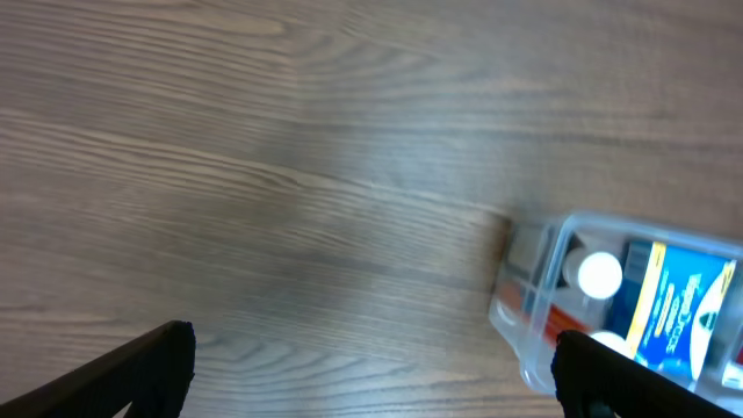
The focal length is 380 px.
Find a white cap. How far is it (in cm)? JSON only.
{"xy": [599, 268], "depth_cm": 24.1}
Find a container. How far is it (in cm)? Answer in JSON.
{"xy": [540, 307], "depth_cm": 25.6}
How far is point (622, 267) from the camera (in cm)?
36.2
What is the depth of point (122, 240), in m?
0.328
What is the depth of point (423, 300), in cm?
35.3
